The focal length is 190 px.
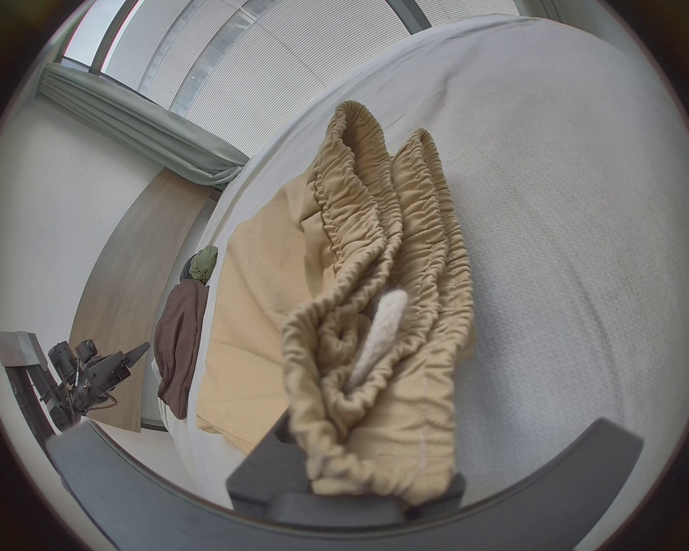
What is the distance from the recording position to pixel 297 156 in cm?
29.3

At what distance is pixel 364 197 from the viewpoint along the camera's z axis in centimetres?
7.0

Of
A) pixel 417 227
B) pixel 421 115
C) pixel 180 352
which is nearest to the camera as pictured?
pixel 417 227

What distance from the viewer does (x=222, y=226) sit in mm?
517

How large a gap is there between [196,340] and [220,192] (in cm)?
125.5

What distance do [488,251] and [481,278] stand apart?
0.013 meters

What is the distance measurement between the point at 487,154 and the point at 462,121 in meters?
0.046

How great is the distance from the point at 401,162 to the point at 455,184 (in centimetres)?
4.0

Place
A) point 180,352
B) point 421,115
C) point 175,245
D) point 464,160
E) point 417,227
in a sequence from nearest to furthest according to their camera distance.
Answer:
1. point 417,227
2. point 464,160
3. point 421,115
4. point 180,352
5. point 175,245

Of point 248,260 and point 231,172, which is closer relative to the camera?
point 248,260

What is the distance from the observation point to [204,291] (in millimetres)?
364

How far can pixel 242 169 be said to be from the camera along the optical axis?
1035mm

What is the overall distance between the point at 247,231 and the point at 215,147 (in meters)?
1.257

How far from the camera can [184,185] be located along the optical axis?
2.991 feet

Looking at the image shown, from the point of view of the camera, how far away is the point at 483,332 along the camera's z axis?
0.060m

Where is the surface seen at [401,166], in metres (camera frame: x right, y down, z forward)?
(0.025, -0.048, 0.072)

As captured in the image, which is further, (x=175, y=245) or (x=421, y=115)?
(x=175, y=245)

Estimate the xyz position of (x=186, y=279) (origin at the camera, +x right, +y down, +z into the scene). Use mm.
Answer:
(-446, 11, 431)

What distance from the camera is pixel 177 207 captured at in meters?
0.853

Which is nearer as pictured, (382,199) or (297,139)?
(382,199)

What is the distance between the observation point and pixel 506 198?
2.68 inches

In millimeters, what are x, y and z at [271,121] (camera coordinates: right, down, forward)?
(-442, -942, 885)

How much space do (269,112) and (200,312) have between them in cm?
117.3
